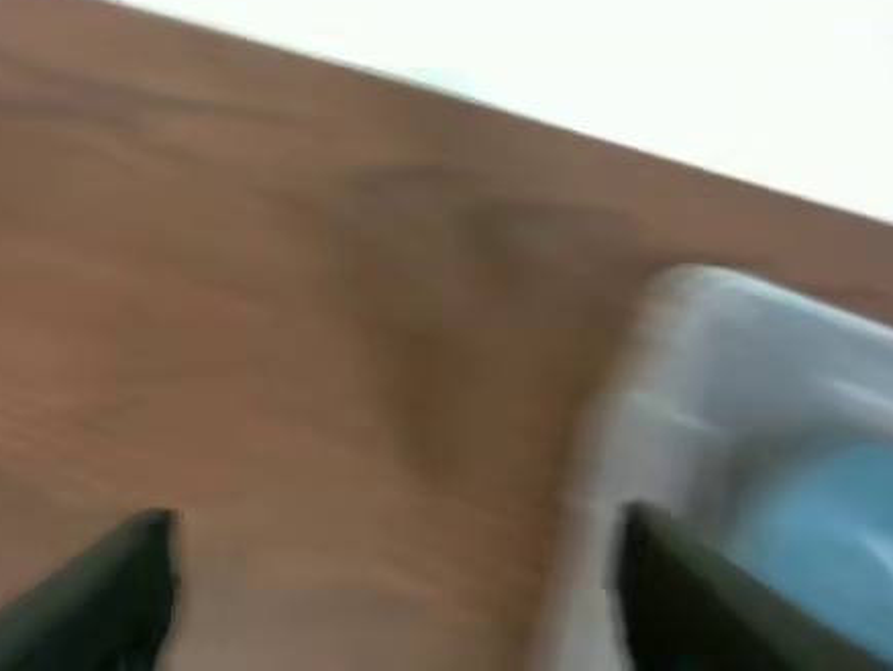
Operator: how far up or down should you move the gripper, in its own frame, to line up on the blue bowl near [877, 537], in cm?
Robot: down by 18.6
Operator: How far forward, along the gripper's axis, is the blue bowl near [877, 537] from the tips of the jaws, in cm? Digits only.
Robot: 18.3
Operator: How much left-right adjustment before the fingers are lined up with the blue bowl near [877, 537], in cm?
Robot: right by 25.8
